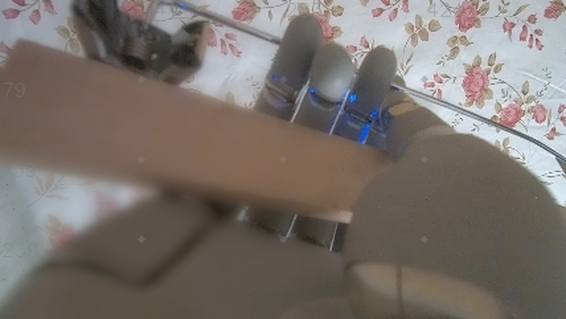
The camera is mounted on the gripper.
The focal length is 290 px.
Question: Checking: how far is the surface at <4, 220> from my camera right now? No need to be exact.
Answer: It's roughly 67cm from the lens.

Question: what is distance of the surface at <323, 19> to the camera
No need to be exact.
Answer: Somewhere near 52cm.

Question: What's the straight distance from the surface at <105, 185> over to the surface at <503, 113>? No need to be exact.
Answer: roughly 80cm

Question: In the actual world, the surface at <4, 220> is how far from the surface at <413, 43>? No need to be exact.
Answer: Roughly 90cm in a straight line.

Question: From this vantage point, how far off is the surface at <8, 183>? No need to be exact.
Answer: 67cm from the camera.

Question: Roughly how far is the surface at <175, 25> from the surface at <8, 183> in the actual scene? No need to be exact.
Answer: Roughly 49cm.

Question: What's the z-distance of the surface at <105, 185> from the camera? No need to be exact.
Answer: About 59cm.

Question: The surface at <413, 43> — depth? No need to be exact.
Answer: It's 53cm away.

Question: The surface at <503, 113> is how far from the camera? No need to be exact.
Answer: Its depth is about 57cm.

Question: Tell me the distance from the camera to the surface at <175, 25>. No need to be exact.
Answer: Somewhere near 52cm.

